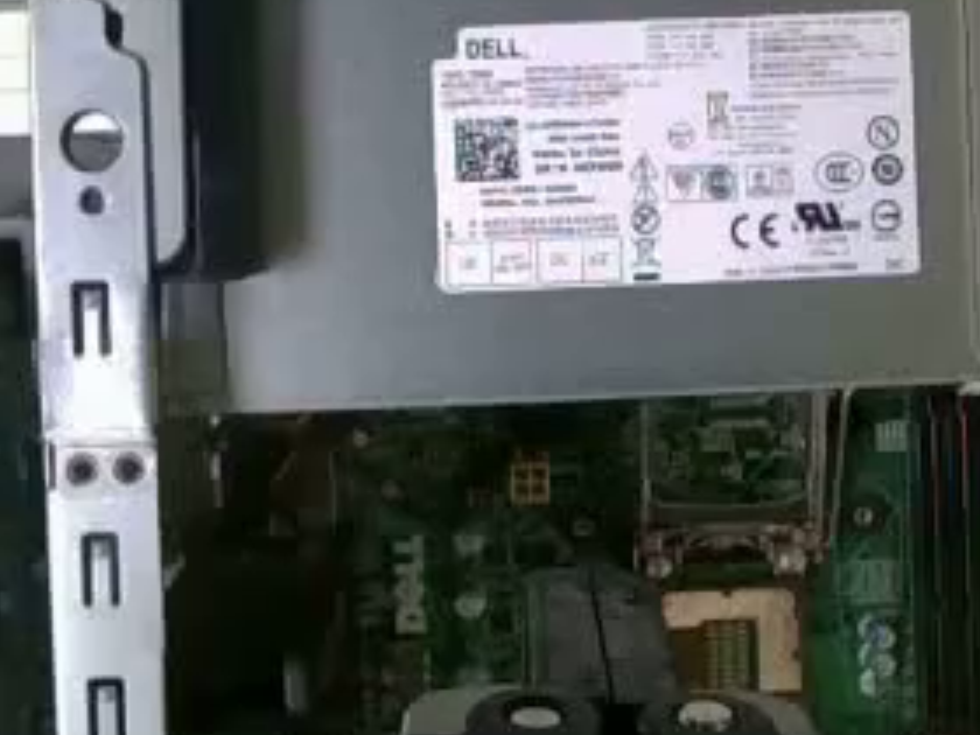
Operator: Planning a pinch grasp: is the white label near (607, 152) narrower than the 20mm finger gap? Answer yes or no.
Robot: No
Operator: How long is the white label near (607, 152) in actual size in mm?
Robot: Approx. 77mm
Operator: What's the camera depth reading for the white label near (607, 152) in mm?
Robot: Approx. 223mm
